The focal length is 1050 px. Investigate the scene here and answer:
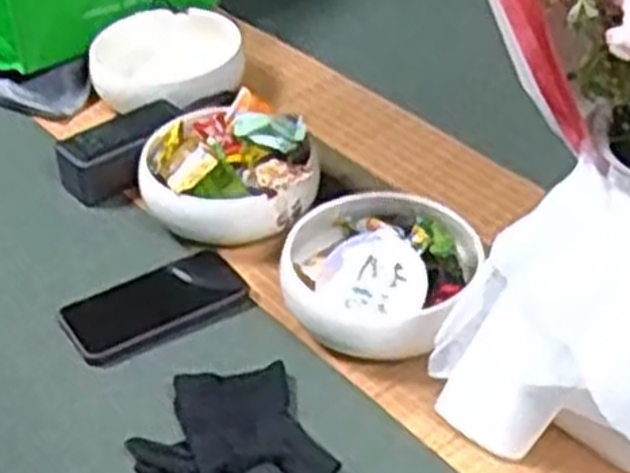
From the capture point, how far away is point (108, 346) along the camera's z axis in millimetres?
822

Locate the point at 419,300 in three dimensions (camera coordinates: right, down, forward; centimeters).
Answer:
(7.8, 4.8, 78.4)

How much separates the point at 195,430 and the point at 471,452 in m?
0.197

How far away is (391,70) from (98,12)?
374 millimetres

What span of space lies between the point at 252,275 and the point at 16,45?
1.284 feet

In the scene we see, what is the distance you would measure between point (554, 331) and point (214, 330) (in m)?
0.286

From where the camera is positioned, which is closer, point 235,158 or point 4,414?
point 4,414

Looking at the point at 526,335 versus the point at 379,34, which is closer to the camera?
the point at 526,335

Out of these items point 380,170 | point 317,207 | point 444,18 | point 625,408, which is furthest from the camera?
point 444,18

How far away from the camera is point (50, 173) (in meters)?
1.026

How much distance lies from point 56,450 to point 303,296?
218 mm

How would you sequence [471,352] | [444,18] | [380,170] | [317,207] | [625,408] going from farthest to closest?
[444,18] > [380,170] > [317,207] > [471,352] > [625,408]

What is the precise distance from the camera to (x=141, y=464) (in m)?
0.726

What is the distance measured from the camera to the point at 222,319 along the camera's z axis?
2.774 feet

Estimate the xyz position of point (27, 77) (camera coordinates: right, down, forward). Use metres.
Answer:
(-0.303, -0.168, 1.098)

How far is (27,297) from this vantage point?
2.839 ft

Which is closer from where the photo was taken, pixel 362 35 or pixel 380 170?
pixel 380 170

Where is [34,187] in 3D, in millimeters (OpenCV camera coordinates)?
(-273, -48, 1010)

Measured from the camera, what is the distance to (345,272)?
0.804 metres

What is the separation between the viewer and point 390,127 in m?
1.068

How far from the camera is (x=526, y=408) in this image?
709mm

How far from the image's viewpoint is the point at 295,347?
0.818 m

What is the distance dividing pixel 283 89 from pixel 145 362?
40.1cm
